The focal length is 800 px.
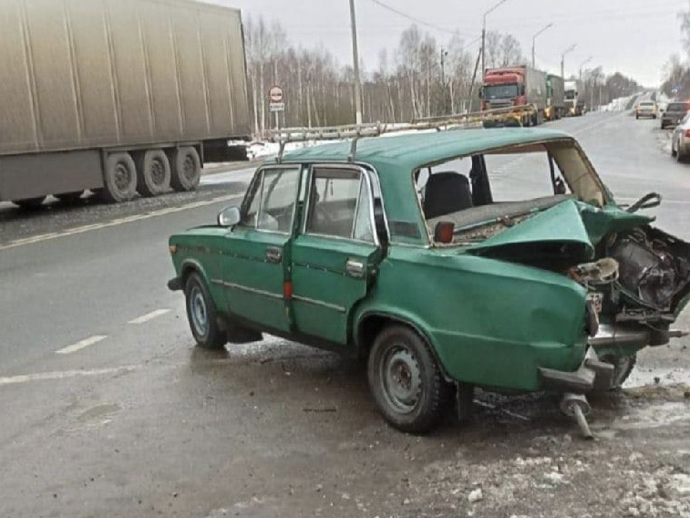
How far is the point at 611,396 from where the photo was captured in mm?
4988

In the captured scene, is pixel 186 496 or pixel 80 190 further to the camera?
pixel 80 190

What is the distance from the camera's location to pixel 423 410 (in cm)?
446

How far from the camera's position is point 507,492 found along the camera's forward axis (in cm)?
379

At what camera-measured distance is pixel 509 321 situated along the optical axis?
4.00 meters

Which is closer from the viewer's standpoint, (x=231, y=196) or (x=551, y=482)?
(x=551, y=482)

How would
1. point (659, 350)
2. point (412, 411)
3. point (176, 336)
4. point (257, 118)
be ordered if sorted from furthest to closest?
point (257, 118) → point (176, 336) → point (659, 350) → point (412, 411)

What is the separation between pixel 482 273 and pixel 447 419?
111 centimetres

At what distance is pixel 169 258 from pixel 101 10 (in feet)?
30.7

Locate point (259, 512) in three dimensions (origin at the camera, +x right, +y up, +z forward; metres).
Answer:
(-0.41, -1.20, 3.80)

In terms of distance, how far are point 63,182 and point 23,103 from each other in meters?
1.90

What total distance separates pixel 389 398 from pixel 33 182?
1347 cm

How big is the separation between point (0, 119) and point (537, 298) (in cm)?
1390

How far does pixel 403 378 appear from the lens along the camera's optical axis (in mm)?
4658

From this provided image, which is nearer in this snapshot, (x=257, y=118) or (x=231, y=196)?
(x=231, y=196)

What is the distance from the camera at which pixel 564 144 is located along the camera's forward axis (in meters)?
5.67

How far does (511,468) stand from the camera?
4054 mm

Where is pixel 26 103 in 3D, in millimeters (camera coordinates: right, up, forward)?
(-6259, 3058, 15837)

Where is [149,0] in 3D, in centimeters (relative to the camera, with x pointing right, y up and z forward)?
(-462, 612, 1906)

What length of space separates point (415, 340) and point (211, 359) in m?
2.36

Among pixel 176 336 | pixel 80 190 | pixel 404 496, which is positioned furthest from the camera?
pixel 80 190

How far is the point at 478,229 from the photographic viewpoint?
477 centimetres

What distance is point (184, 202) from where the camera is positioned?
1789 centimetres
